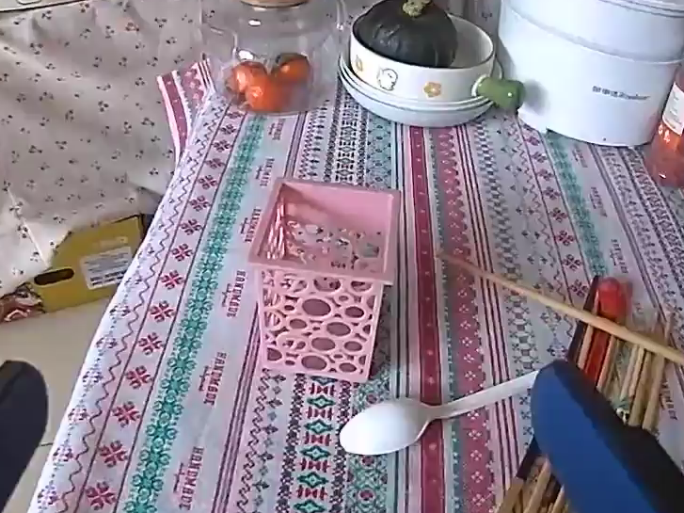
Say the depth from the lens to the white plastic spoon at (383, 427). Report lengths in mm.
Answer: about 306 millimeters
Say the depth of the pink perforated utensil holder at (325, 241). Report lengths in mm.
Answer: about 364 millimeters
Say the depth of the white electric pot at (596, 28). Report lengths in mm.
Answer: about 460 millimeters
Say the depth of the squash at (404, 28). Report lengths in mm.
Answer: about 531 millimeters
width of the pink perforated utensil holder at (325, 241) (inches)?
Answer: about 2.6 inches
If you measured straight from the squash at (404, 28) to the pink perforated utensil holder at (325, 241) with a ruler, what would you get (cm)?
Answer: about 26.9 centimeters
